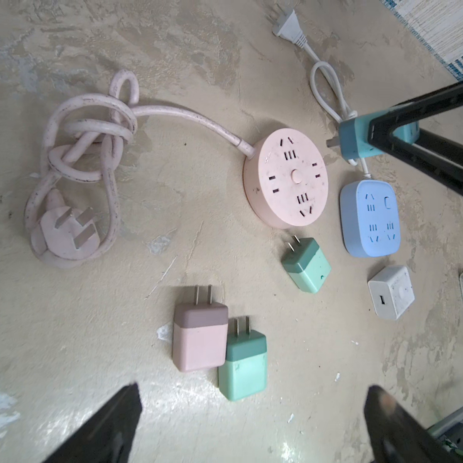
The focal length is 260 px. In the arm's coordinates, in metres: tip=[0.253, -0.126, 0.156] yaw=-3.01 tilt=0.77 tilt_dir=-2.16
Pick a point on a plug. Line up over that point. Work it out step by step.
Plug: at (202, 320)
Where the gripper would land: (155, 302)
Offset right in the image ~ 0.031 m
Offset up in the image ~ -0.012 m
Image right, in the arm's axes = (cos(yaw), sin(yaw)) = (cos(-3.01), sin(-3.01)) = (-0.991, -0.131)
Image up, in the arm's axes = (-sin(yaw), cos(yaw)) = (0.131, -0.991)
Move = offset right * image right + offset up * image up = 0.031 * (-0.991, -0.131) + (-0.012) * (0.131, -0.991) = (-0.032, 0.008) m
Target = tip + move = (0.253, -0.126) + (-0.032, 0.008) = (0.221, -0.118) m
Length of the move = sqrt((-0.032)**2 + 0.008**2) = 0.033 m
Already lined up (within 0.02 m)? 0.033 >= 0.02, so no
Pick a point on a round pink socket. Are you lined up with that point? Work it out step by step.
Round pink socket: at (284, 174)
Where the gripper would land: (155, 302)
Offset right in the image ~ 0.120 m
Offset up in the image ~ 0.113 m
Image right, in the arm's axes = (cos(yaw), sin(yaw)) = (cos(-3.01), sin(-3.01)) = (-0.991, -0.131)
Image up, in the arm's axes = (-sin(yaw), cos(yaw)) = (0.131, -0.991)
Move = offset right * image right + offset up * image up = 0.120 * (-0.991, -0.131) + 0.113 * (0.131, -0.991) = (-0.104, -0.128) m
Target = tip + move = (0.253, -0.126) + (-0.104, -0.128) = (0.149, -0.254) m
Length of the move = sqrt((-0.104)**2 + (-0.128)**2) = 0.165 m
Lined up (within 0.02 m)? 0.165 >= 0.02, so no
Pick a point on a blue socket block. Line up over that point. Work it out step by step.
Blue socket block: at (369, 213)
Where the gripper would land: (155, 302)
Offset right in the image ~ 0.263 m
Offset up in the image ~ 0.085 m
Image right, in the arm's axes = (cos(yaw), sin(yaw)) = (cos(-3.01), sin(-3.01)) = (-0.991, -0.131)
Image up, in the arm's axes = (-sin(yaw), cos(yaw)) = (0.131, -0.991)
Move = offset right * image right + offset up * image up = 0.263 * (-0.991, -0.131) + 0.085 * (0.131, -0.991) = (-0.249, -0.119) m
Target = tip + move = (0.253, -0.126) + (-0.249, -0.119) = (0.004, -0.245) m
Length of the move = sqrt((-0.249)**2 + (-0.119)**2) = 0.276 m
Already lined up (within 0.02 m)? 0.276 >= 0.02, so no
